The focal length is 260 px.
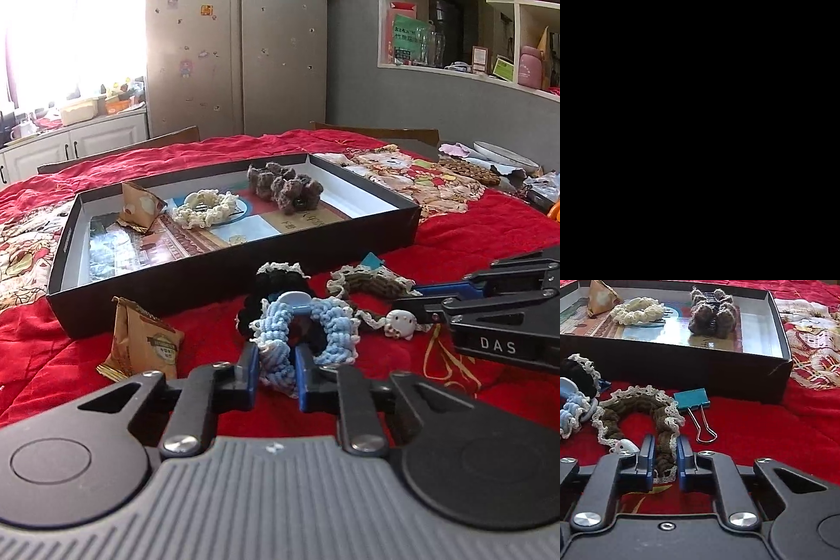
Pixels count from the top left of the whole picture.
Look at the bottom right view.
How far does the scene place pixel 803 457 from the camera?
0.176 metres

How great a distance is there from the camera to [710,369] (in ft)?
0.675

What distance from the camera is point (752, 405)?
0.709 feet

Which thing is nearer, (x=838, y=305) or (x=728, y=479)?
(x=728, y=479)

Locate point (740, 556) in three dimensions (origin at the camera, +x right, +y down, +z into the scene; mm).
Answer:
(9, 29, 51)

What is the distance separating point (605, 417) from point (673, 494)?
0.073 meters

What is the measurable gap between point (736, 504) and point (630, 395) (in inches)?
5.61

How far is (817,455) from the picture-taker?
17.6 cm

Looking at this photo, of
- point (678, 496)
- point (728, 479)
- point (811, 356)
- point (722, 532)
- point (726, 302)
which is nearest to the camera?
point (722, 532)

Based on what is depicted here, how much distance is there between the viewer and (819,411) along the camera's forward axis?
21.1 centimetres

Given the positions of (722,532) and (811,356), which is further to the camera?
(811,356)

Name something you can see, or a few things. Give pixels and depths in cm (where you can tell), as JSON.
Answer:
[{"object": "small white charm", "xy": [625, 447]}, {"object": "blue binder clip", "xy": [692, 399], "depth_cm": 20.7}, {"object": "black tray", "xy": [775, 371], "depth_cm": 19.8}, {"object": "brown lace-edged scrunchie", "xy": [639, 419]}]

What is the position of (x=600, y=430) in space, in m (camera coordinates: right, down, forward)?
(-0.066, 0.008, 0.168)

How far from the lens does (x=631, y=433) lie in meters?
0.183

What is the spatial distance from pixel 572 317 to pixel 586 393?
0.205 m

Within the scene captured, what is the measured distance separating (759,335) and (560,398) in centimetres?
22.8

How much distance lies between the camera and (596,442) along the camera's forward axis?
17.0cm

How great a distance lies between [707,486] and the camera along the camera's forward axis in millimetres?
97
